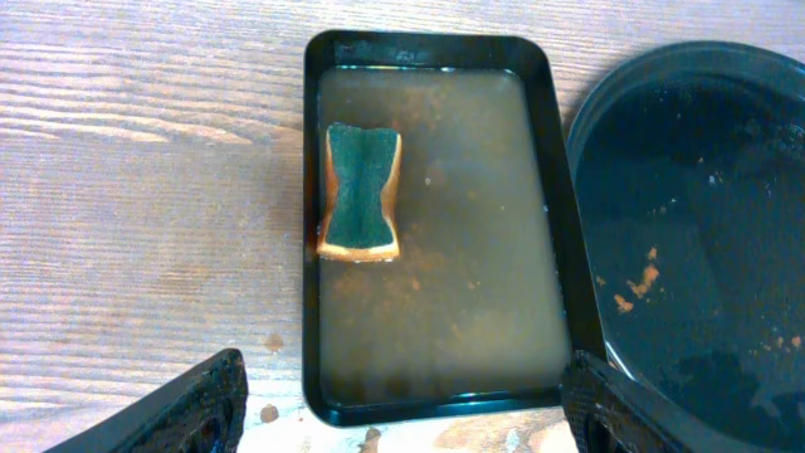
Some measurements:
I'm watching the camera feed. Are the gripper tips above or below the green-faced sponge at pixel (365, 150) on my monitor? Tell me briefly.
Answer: In the picture, the gripper tips are below the green-faced sponge at pixel (365, 150).
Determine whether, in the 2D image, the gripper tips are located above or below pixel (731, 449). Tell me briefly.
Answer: In the 2D image, the gripper tips are above pixel (731, 449).
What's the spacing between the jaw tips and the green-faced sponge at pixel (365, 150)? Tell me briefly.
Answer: The distance separating the green-faced sponge at pixel (365, 150) from the fingertips is 21 centimetres.
